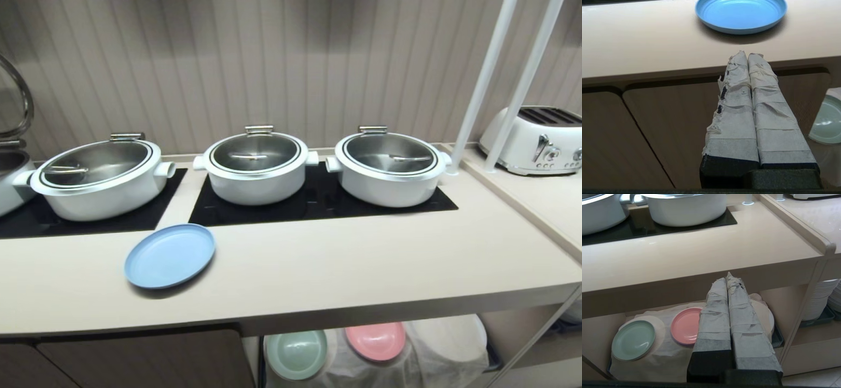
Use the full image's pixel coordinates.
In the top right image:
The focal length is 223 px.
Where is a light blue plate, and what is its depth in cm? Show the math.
Position in the image: (740, 9)
Edges: (695, 10), (787, 10)
Span in pixels = 787 − 695 = 92 px
Real span ≈ 19.6 cm
Distance = focal length × real span / span in pixels = 223 × 19.6 / 92 = 47.5 cm
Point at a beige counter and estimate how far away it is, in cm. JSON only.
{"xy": [595, 37], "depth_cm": 46.6}
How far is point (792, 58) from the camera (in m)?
0.388
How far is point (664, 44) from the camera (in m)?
0.436
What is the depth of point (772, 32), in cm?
44.7
